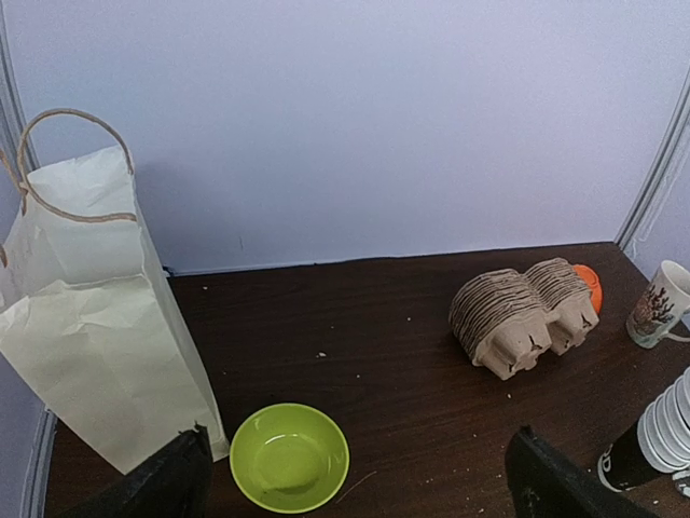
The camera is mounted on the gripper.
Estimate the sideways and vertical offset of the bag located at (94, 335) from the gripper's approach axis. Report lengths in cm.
15.9 left, then 2.3 down

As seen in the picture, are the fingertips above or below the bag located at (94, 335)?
below

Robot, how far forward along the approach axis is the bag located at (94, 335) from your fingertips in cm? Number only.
7.8

